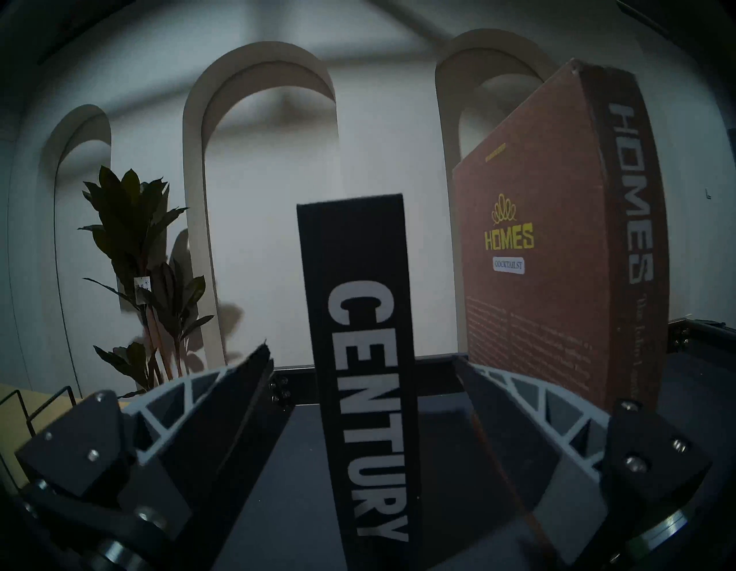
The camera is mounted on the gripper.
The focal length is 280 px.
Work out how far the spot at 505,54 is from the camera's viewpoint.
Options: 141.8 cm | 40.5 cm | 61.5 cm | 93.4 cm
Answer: 141.8 cm
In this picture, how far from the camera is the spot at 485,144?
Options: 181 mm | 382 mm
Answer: 181 mm
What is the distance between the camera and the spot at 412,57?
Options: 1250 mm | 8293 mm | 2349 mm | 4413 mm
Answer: 1250 mm
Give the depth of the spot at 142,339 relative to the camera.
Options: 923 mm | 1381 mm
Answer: 1381 mm
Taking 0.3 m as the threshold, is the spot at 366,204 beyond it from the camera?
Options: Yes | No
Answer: No
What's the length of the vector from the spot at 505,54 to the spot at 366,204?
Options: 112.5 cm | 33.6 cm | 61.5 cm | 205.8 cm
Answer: 205.8 cm
